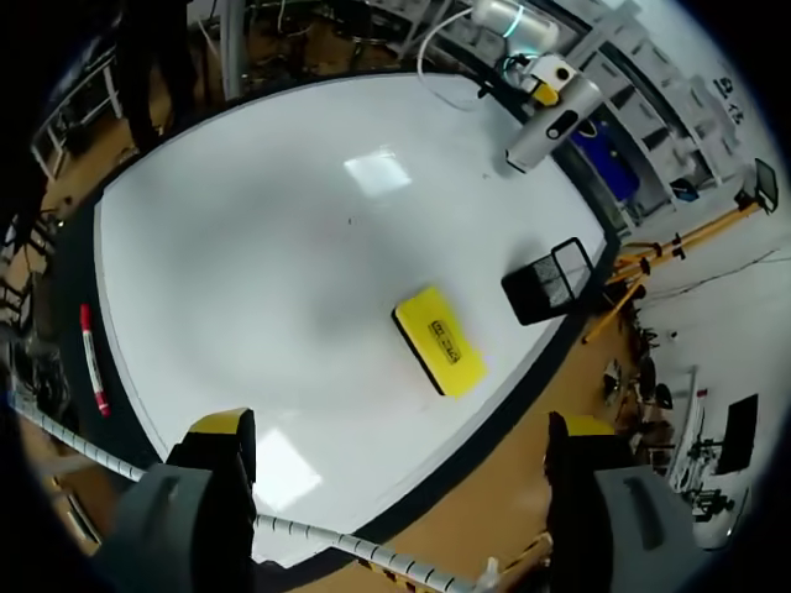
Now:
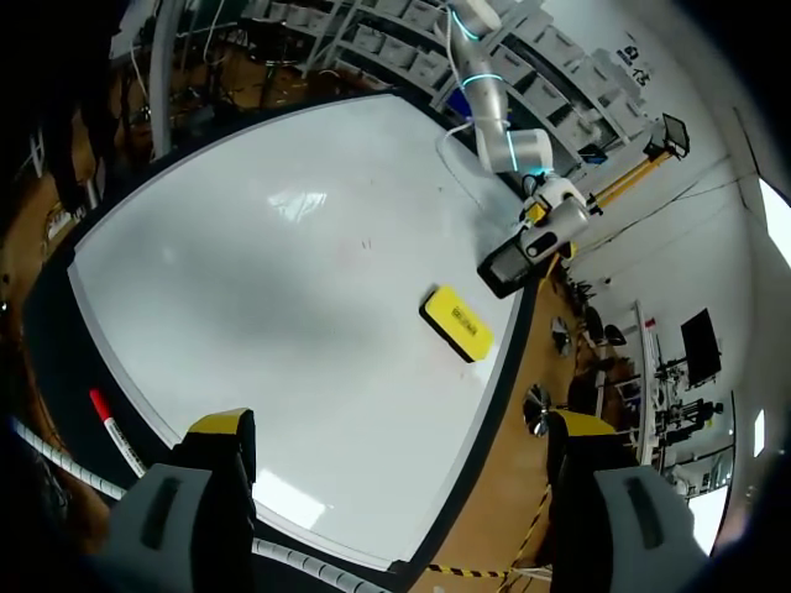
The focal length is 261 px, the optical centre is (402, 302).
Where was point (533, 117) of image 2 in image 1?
[628, 136]
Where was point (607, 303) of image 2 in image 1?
[667, 359]
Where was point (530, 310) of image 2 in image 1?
[566, 346]
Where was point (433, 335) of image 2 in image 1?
[402, 349]
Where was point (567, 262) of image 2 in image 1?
[639, 303]
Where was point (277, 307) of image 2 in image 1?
[232, 270]
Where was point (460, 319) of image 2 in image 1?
[440, 337]
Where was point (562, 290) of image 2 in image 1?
[627, 332]
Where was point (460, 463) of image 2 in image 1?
[382, 505]
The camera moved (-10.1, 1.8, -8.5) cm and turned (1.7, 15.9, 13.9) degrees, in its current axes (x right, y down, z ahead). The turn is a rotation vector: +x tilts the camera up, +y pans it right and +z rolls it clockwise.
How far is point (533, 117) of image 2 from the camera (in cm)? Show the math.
Same point in image 1: (628, 136)
Lens distortion: too large to triangulate
Depth by eye ≈ 141.3 cm
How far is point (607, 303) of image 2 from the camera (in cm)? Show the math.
Same point in image 1: (667, 359)
Lens distortion: too large to triangulate
Depth by eye ≈ 235.8 cm
